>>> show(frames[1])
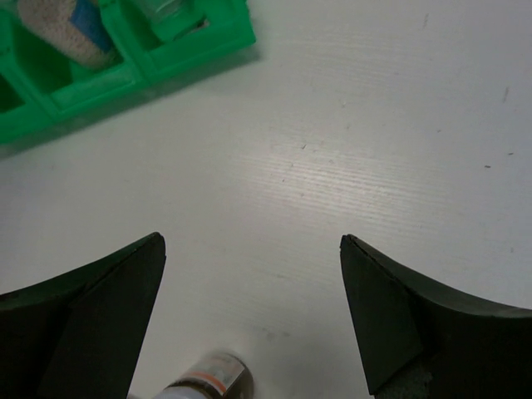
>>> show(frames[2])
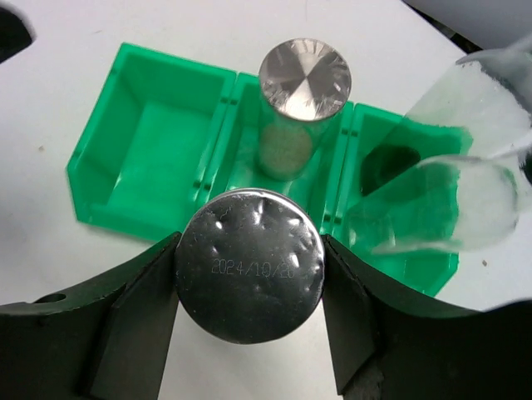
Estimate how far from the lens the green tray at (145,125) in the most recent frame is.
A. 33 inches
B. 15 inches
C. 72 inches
B
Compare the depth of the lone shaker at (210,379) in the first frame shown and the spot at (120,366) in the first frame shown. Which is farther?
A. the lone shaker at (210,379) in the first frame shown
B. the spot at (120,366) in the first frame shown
A
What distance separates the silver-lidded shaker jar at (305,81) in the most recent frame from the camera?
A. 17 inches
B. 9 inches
B
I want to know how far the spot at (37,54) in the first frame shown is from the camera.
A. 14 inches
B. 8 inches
A
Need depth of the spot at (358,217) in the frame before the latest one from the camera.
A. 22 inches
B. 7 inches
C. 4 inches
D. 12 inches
D
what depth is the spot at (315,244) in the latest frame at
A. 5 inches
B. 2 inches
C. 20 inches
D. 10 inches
A
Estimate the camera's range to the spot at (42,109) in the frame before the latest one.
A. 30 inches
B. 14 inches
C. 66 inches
B
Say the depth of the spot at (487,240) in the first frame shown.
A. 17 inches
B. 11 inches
B
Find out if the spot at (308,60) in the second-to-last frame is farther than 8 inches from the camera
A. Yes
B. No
A
